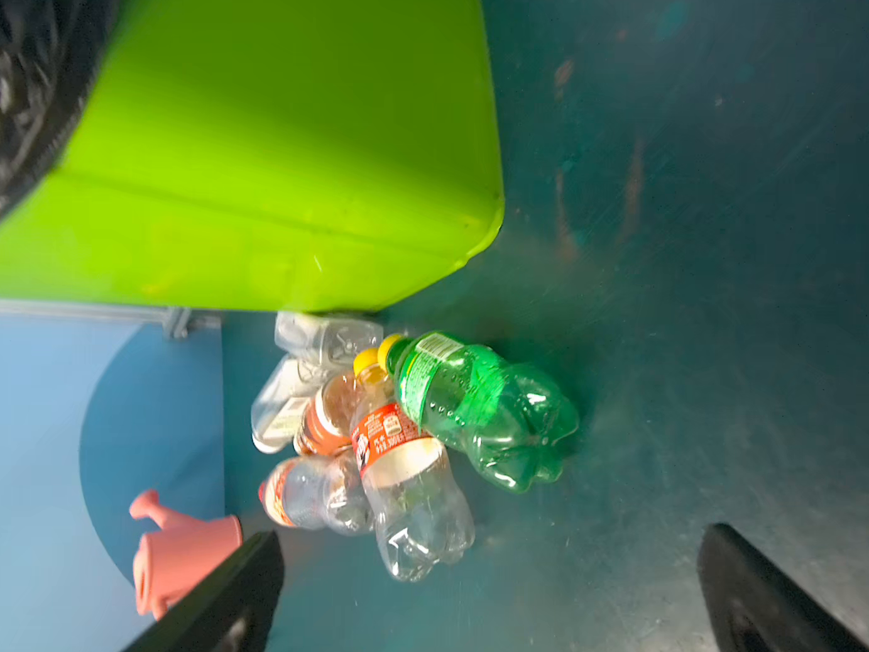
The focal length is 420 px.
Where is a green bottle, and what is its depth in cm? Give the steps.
Pixel: (492, 408)
Endpoints: (444, 442), (507, 364)
Size in pixels = sqrt((507 - 444)**2 + (442 - 364)**2) = 100 px
True size ~ 5.6 cm
Distance from the camera = focal length * true size / size in pixels = 420 * 5.6 / 100 = 23.5 cm
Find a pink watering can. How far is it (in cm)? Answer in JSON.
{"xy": [191, 545], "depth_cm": 60.4}
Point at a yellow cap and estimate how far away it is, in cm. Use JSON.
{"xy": [367, 359], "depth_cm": 34.6}
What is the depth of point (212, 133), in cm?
17.6
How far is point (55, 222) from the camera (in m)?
0.189
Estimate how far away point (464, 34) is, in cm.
31.4
